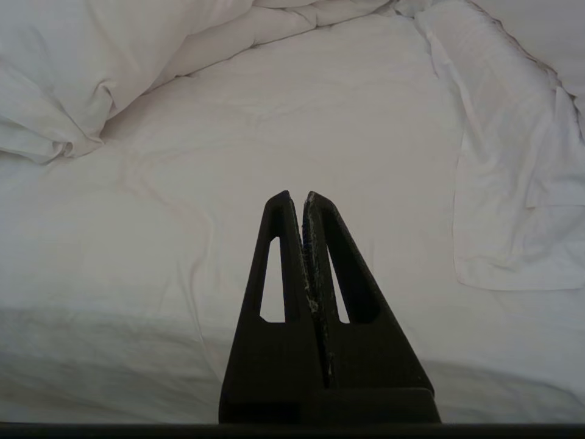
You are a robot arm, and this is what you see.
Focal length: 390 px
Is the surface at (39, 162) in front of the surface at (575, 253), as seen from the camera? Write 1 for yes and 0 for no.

0

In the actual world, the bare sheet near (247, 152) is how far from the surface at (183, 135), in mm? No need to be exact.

111 mm

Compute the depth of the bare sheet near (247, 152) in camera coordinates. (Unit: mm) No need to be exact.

574 mm

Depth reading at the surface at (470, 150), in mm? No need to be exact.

568 mm

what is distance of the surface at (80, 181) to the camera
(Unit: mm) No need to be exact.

509 mm

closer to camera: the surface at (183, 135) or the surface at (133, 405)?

the surface at (133, 405)

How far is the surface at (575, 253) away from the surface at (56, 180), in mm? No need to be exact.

620 mm

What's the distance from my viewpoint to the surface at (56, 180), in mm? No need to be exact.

509 mm

